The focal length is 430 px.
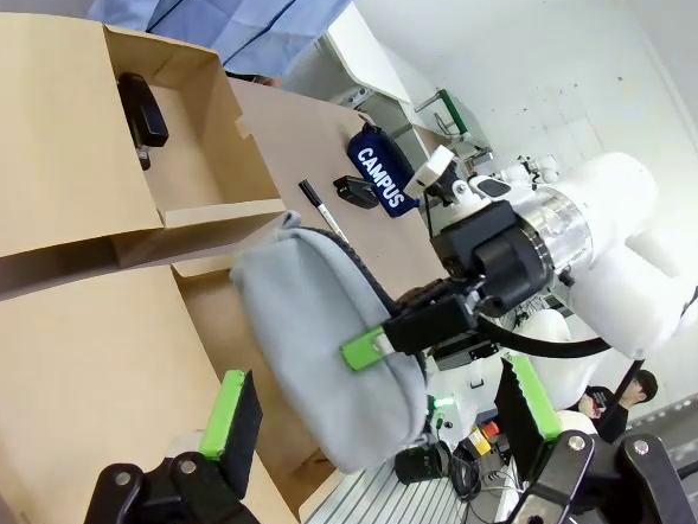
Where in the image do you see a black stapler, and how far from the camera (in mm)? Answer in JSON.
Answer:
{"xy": [142, 106], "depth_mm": 429}

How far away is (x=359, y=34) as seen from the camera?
61.09 inches

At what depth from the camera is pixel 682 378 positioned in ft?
9.734

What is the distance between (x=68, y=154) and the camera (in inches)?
10.58

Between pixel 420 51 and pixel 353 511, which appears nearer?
pixel 353 511

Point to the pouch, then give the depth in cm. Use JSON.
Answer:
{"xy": [317, 330], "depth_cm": 32.9}

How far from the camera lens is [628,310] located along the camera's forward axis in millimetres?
344

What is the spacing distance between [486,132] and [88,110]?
346.4 cm

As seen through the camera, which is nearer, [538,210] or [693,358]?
[538,210]

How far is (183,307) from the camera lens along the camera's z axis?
31.7 centimetres

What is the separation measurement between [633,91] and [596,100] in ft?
1.119

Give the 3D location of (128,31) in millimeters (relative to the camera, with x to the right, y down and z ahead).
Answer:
(-235, -244, 368)

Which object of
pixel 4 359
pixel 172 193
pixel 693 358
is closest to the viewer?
pixel 4 359

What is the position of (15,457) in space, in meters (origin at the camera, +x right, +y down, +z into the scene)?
(-0.172, 0.099, 0.156)

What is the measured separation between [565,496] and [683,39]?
3.858 meters

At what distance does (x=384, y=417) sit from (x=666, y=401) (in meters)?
4.163

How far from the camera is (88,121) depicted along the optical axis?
0.293 m

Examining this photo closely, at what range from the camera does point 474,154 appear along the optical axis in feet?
8.709

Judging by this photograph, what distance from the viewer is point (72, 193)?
263 millimetres
